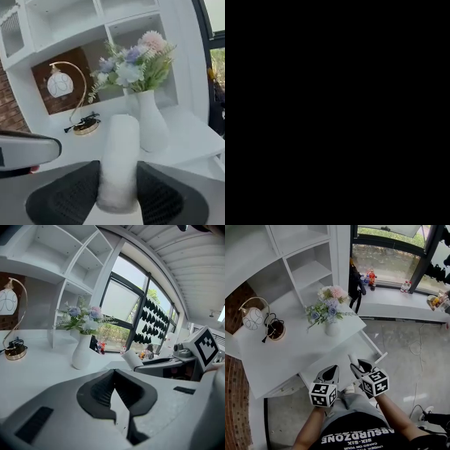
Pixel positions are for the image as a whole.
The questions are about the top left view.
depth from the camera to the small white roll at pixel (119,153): 11.2 cm
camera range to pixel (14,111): 89.9 cm
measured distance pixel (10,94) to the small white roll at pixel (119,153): 117.2 cm
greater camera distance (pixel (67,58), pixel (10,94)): Pixel (67,58)
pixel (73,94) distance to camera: 129.7 cm
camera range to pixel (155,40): 28.8 cm
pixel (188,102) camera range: 67.6 cm
